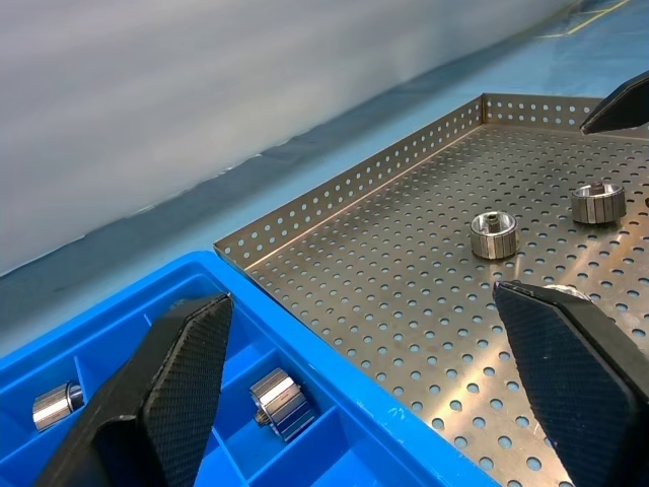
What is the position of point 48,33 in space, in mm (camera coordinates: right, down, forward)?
(-316, -242, 452)

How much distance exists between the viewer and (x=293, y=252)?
0.370 metres

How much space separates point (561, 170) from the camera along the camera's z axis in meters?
0.374

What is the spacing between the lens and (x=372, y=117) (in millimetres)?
645

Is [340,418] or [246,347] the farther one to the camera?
[246,347]

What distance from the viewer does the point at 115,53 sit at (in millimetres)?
493

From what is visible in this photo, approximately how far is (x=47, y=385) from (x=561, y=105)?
0.532 metres

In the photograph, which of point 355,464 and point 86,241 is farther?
point 86,241

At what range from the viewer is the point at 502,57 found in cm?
75.1

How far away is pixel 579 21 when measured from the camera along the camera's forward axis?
82.6cm

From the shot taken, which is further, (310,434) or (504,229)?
(504,229)

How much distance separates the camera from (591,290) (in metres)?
0.250

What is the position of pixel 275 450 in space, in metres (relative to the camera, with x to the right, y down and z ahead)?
(-0.027, 0.113, 0.216)

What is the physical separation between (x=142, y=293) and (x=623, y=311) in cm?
30.8

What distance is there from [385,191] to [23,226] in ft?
1.504

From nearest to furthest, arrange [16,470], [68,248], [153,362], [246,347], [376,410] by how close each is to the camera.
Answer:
1. [153,362]
2. [376,410]
3. [16,470]
4. [246,347]
5. [68,248]

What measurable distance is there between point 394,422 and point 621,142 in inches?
15.03

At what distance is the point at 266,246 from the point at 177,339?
0.985 ft

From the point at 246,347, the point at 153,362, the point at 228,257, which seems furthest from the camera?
the point at 228,257

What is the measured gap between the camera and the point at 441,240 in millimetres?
337

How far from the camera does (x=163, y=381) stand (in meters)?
0.066

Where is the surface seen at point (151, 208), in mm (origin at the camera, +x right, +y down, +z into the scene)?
(-241, -51, 557)

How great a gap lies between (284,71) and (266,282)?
415mm
